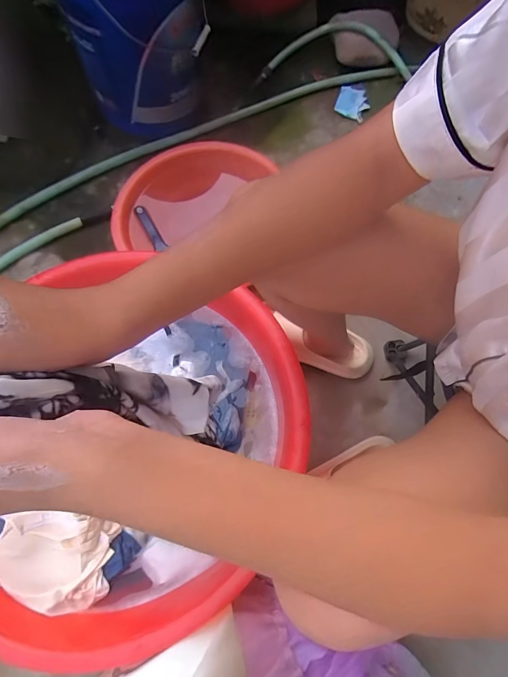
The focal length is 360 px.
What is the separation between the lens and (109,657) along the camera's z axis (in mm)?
458

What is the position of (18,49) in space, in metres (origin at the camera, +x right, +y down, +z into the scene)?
(-0.503, -0.626, 0.882)

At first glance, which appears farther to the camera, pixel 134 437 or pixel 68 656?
pixel 68 656

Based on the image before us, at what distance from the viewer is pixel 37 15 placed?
0.810 metres

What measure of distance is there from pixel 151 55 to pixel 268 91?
1.228 feet

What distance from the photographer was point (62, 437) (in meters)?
0.161

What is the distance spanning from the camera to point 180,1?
28.68 inches

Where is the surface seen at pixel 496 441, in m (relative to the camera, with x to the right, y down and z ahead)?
(0.233, 0.100, 0.311)

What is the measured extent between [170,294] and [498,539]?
22.7 centimetres

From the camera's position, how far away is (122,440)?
0.567ft

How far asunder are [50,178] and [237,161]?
0.482 m

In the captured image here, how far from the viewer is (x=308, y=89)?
0.971 m

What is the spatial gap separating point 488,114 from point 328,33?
3.393ft

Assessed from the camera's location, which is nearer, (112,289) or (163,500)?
(163,500)

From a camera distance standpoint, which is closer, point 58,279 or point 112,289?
point 112,289

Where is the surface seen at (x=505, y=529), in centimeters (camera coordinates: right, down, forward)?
(13.9, 10.6, 17.8)

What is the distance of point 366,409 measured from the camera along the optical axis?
2.254 ft

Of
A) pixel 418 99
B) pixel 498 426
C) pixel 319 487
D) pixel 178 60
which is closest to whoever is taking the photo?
pixel 319 487

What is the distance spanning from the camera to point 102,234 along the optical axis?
884 millimetres

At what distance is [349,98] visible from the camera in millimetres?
950

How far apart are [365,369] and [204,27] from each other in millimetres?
789

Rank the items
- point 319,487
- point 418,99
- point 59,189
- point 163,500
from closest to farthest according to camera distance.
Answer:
point 163,500
point 319,487
point 418,99
point 59,189

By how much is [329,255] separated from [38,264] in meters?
0.789
